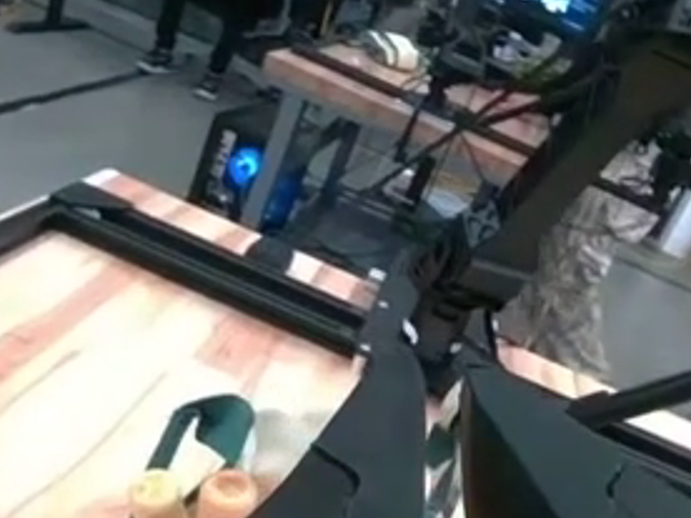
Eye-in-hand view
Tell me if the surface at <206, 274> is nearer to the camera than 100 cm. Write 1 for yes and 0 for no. 1
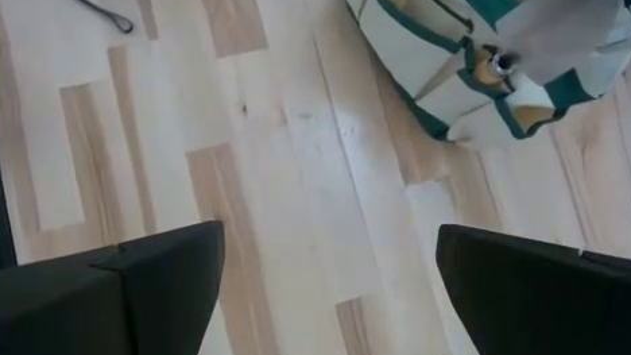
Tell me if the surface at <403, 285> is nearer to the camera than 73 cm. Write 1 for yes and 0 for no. 1
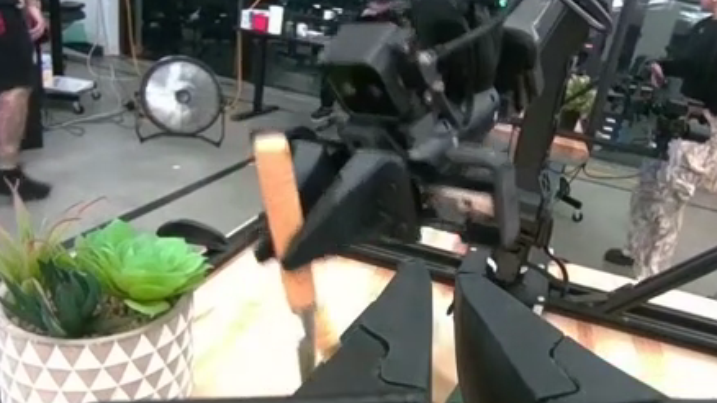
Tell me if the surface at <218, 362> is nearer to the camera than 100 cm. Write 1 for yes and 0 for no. 1
